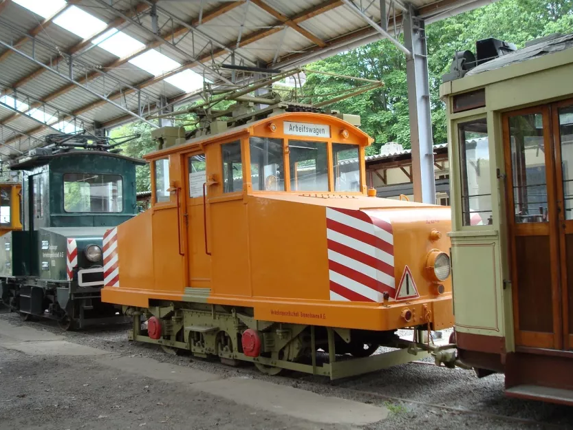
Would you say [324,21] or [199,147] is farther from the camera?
[324,21]

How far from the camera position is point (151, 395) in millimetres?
6033

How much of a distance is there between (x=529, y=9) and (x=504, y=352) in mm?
21687

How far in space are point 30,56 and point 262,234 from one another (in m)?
18.8

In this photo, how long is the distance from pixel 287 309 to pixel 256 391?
0.87 m

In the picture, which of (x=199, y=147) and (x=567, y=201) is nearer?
(x=567, y=201)

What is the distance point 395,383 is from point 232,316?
2037mm

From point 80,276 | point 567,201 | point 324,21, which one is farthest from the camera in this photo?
point 324,21

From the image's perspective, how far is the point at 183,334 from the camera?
327 inches

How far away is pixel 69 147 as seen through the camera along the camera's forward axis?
39.2 feet

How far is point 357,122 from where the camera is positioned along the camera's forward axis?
25.0 feet

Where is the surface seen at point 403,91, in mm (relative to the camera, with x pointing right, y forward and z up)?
(4741, 24340, 4992)

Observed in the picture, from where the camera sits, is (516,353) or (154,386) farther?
(154,386)

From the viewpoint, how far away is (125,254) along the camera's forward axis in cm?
895

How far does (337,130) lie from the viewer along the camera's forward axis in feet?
24.0

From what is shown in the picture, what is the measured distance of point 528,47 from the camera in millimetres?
4910

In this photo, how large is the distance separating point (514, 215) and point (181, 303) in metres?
4.73

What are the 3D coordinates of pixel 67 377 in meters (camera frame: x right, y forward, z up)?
(-2.55, 7.02, -1.89)

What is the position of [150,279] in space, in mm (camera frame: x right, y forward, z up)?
(-1889, 8344, -897)

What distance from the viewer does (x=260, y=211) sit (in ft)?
21.2

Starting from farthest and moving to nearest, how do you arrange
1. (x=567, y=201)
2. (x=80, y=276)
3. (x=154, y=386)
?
1. (x=80, y=276)
2. (x=154, y=386)
3. (x=567, y=201)

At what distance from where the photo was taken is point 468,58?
5.15 meters

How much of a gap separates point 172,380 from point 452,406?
10.2ft
